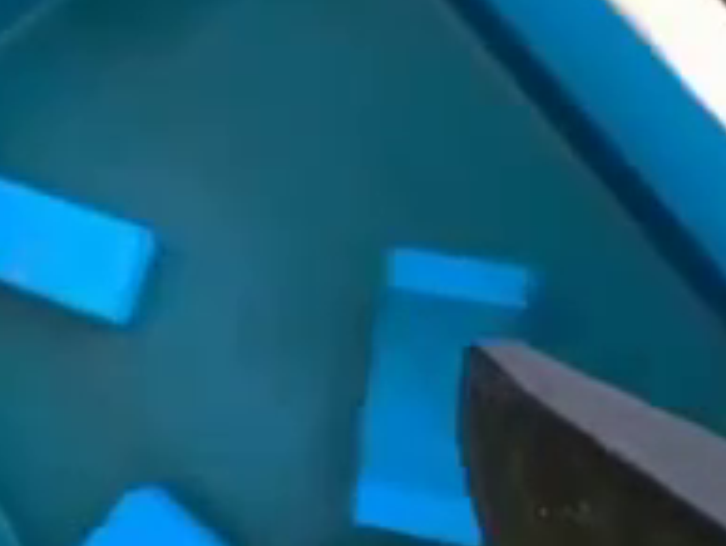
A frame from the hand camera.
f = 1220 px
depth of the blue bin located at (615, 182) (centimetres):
31.0
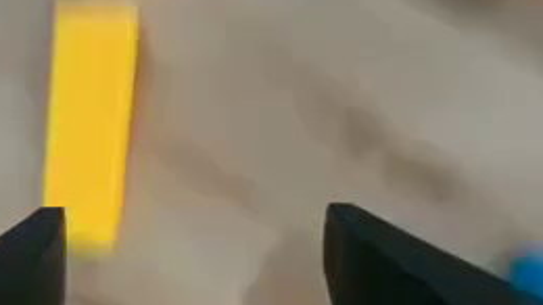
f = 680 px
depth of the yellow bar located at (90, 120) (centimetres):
24.5
